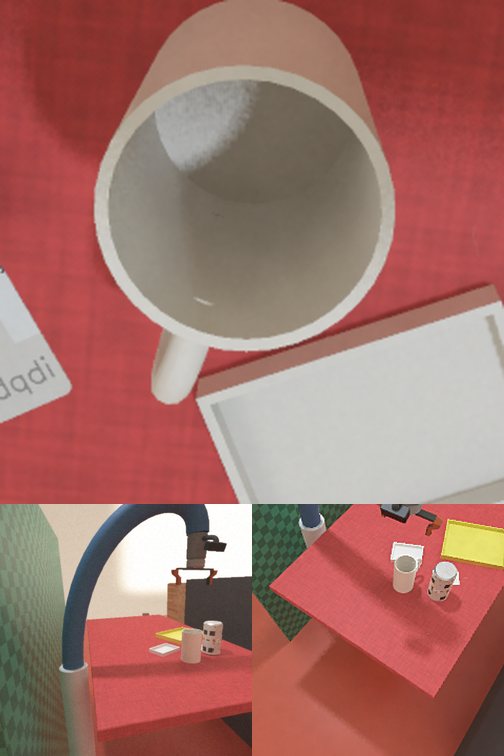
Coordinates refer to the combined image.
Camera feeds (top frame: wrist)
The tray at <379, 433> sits 15.4 in from the camera.
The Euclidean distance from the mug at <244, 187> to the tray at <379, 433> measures 3.9 in.
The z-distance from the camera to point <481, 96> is 13.9 in.
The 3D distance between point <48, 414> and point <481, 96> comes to 7.0 in.
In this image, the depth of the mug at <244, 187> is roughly 14.2 in.
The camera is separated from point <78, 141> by 14.3 in.
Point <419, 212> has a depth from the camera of 14.5 in.
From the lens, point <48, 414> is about 15.6 in away.
